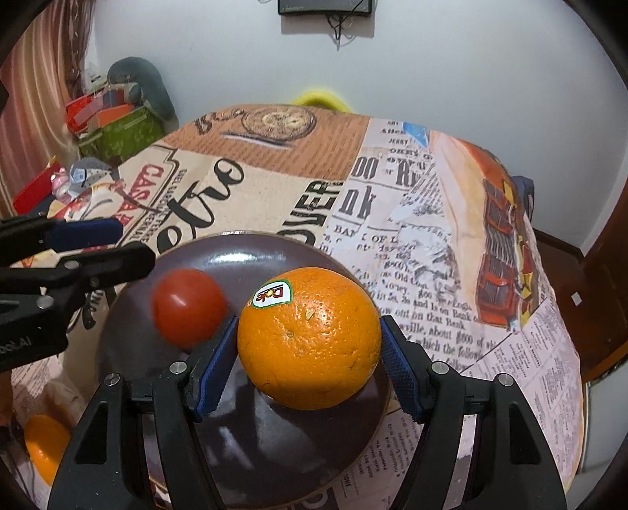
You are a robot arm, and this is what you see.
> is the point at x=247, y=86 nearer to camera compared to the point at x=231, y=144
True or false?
false
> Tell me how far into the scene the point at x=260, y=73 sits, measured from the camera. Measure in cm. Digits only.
91.3
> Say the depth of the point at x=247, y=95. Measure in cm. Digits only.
101.3
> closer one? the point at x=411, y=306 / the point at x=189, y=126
point at x=411, y=306
